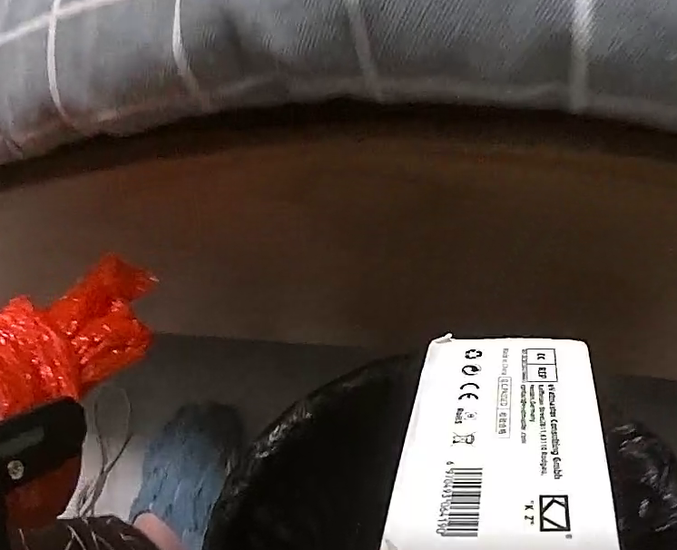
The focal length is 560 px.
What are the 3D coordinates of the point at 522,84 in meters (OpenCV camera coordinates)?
(0.038, -0.045, 0.118)

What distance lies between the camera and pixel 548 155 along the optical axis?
0.154 m

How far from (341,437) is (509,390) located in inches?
9.24

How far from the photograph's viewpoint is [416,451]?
101mm

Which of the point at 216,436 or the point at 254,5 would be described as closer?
the point at 254,5

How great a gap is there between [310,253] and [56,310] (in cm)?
10.8

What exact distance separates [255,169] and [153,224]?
75 millimetres

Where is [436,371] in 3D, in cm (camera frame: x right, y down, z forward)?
(2.2, 2.2, 12.3)

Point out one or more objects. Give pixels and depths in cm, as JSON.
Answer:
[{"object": "black bag", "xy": [273, 497], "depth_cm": 32.1}, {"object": "white carton", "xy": [505, 462], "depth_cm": 9.3}]

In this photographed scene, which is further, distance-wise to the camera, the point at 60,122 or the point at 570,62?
the point at 60,122

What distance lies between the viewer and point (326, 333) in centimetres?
31.9

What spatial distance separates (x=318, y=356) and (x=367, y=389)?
0.310m

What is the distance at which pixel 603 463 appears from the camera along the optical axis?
8.7 cm

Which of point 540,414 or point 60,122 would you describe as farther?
point 60,122

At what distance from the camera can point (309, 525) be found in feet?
1.168

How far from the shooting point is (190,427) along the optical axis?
0.571m

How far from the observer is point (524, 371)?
0.117 meters

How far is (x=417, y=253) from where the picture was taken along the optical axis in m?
0.220
